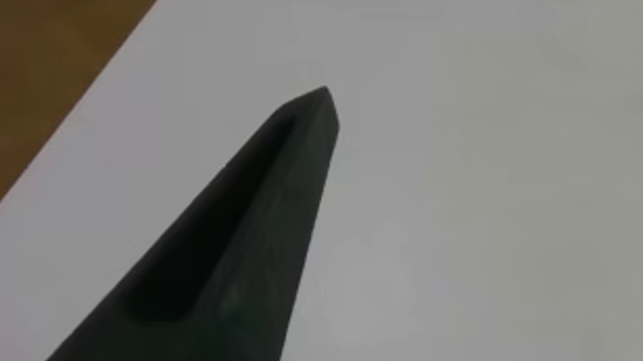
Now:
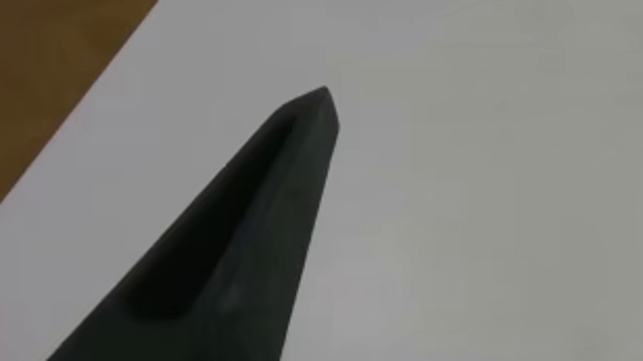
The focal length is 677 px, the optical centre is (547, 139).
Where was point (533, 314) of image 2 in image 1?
[533, 316]
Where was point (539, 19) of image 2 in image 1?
[540, 18]
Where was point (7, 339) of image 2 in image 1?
[4, 341]
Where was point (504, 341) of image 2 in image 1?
[504, 343]
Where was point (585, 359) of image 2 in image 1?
out of view
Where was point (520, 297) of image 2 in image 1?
[521, 299]
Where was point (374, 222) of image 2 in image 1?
[374, 223]
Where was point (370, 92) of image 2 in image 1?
[370, 92]
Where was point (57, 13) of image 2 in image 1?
[59, 11]
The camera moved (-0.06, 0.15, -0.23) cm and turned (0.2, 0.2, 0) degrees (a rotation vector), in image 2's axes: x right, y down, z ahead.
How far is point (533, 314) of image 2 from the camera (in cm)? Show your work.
Same point in image 1: (533, 316)
Lens distortion: small
Without the rotation = (533, 316) rotated by (-0.2, -0.2, 0) degrees = (531, 319)
Parallax in y = 319 - 314 = 5 px, too small to triangulate
Depth ≈ 25.7 cm
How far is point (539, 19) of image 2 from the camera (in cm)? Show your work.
Same point in image 1: (540, 18)
Lens distortion: small
Without the rotation = (540, 18) rotated by (-0.2, -0.2, 0) degrees = (538, 20)
Parallax in x = 538 - 539 = -1 px, too small to triangulate
Depth ≈ 40.1 cm
